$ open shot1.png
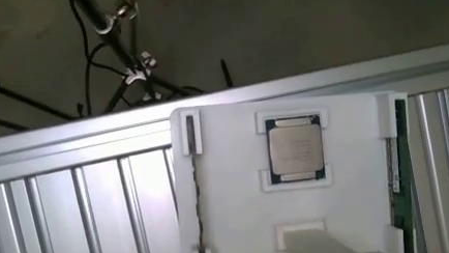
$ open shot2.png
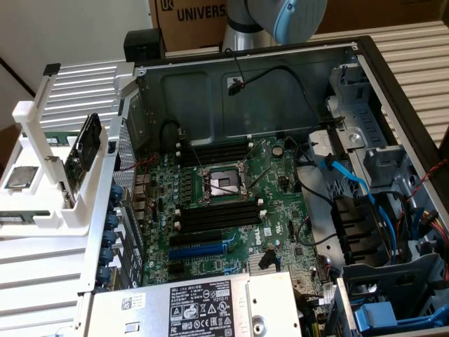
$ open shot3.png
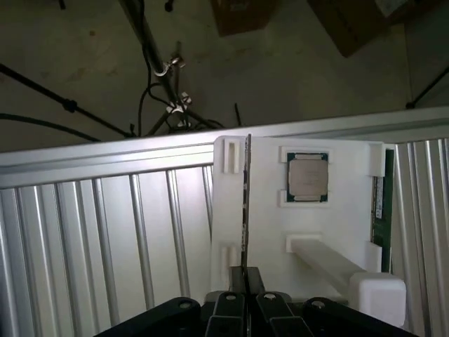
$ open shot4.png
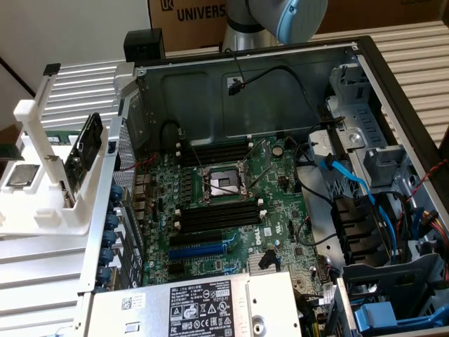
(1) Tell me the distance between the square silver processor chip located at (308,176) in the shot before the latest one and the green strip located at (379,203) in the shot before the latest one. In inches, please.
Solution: Approx. 3 inches.
